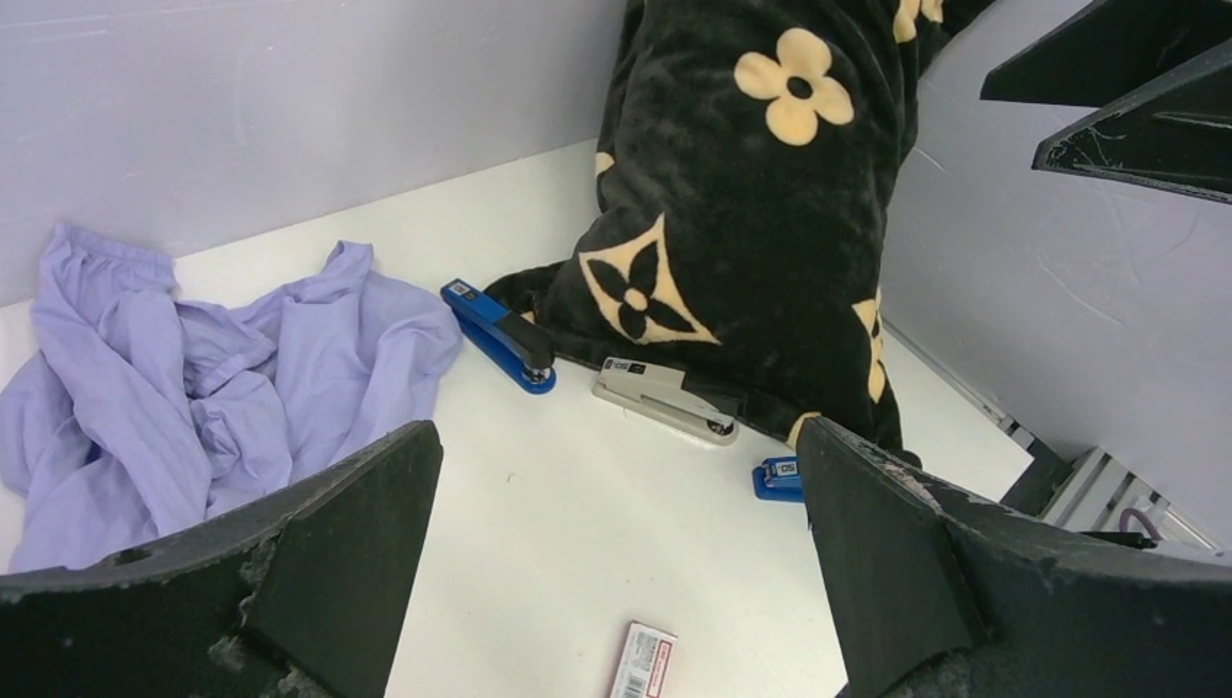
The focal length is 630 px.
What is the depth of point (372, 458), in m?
0.113
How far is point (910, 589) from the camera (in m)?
0.091
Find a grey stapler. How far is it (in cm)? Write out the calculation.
Position in the image: (695, 406)
Edge pixels: (602, 369), (735, 422)
Span in the image = sqrt((735 - 602)**2 + (422 - 369)**2) = 143 px
True span ~ 14.2 cm
Depth = focal length * true span / span in the image = 630 * 14.2 / 143 = 62.6 cm
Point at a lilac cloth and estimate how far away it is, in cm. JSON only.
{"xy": [182, 406], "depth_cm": 46.5}
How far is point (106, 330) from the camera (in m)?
0.511
